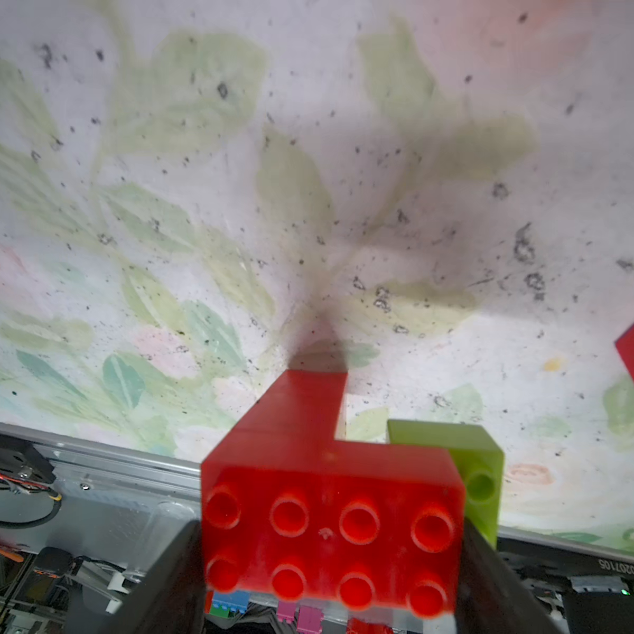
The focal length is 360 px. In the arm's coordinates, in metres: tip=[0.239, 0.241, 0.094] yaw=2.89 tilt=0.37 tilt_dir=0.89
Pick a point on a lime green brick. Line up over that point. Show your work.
Lime green brick: pixel (477, 456)
Going straight down, the gripper lands at: (331, 533)
Error right in the picture ≈ 0.041 m
Error up in the picture ≈ 0.000 m
Picture right, in the arm's axes = (cos(yaw), sin(yaw)) = (cos(2.89), sin(2.89)) = (-0.969, 0.249)
Picture up, in the arm's axes = (-sin(yaw), cos(yaw)) = (-0.249, -0.969)
Move = error right × picture right + error up × picture up = 0.041 × (-0.969, 0.249) + 0.000 × (-0.249, -0.969) = (-0.040, 0.010) m
New position = tip + move = (0.239, 0.241) + (-0.040, 0.010) = (0.199, 0.251) m
Length of the move = √((-0.040)² + 0.010²) = 0.041 m
Lined up before the move (within 0.02 m)? 0.041 ≥ 0.02, so no
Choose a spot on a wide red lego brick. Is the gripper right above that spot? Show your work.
Wide red lego brick: pixel (333, 520)
Going straight down, the gripper lands at: (331, 533)
Error right in the picture ≈ 0.000 m
Error up in the picture ≈ 0.015 m
Picture right, in the arm's axes = (cos(yaw), sin(yaw)) = (cos(2.89), sin(2.89)) = (-0.969, 0.249)
Picture up, in the arm's axes = (-sin(yaw), cos(yaw)) = (-0.249, -0.969)
Move = error right × picture right + error up × picture up = 0.000 × (-0.969, 0.249) + 0.015 × (-0.249, -0.969) = (-0.004, -0.015) m
New position = tip + move = (0.239, 0.241) + (-0.004, -0.015) = (0.235, 0.226) m
Length of the move = √((-0.004)² + (-0.015)²) = 0.016 m
Lined up (within 0.02 m)? 0.016 < 0.02, so yes
